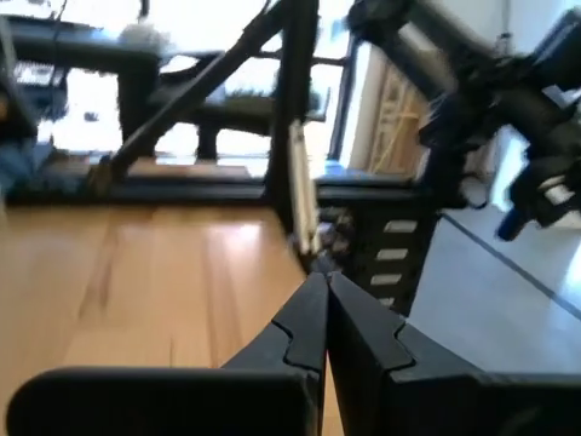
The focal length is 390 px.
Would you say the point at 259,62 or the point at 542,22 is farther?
the point at 542,22

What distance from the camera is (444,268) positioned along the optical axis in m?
2.13

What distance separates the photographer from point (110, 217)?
1.427ft

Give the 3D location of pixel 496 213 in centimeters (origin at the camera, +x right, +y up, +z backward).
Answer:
(157.8, 3.2, -299.8)

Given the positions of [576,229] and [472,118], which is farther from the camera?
[576,229]

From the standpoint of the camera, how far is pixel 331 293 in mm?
91

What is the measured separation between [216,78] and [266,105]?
355mm

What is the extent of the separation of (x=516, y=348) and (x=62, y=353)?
5.793 feet

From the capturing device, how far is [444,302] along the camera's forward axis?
1822 millimetres

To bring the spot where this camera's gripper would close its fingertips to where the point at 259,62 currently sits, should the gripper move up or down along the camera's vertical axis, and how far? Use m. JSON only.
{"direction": "up", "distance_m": 0.191}

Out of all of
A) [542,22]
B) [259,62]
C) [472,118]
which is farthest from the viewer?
[542,22]

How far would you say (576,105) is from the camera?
416 mm

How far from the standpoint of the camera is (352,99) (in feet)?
10.99

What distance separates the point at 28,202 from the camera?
428mm

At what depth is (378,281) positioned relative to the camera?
58.0cm

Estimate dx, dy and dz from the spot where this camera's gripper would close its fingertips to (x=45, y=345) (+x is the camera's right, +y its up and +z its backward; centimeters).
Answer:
(-17.5, -6.6, -15.0)

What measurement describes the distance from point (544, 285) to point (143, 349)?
7.684ft

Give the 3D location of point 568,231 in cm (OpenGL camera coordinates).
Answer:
(199.8, -10.1, -281.1)

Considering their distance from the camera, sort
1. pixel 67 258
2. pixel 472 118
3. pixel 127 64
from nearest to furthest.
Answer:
pixel 67 258
pixel 472 118
pixel 127 64

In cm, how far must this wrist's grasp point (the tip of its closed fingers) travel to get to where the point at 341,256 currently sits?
46.0

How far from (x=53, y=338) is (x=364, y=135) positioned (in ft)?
11.00

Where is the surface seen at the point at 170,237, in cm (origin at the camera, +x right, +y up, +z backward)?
(-12.6, -2.1, -41.0)

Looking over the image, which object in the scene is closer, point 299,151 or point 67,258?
point 67,258

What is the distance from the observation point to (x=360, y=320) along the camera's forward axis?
76 millimetres

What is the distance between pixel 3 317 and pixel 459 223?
2.81m

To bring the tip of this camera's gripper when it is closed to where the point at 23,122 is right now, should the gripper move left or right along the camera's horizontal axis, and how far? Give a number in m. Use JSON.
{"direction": "left", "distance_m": 0.200}

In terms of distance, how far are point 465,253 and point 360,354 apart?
2476 mm
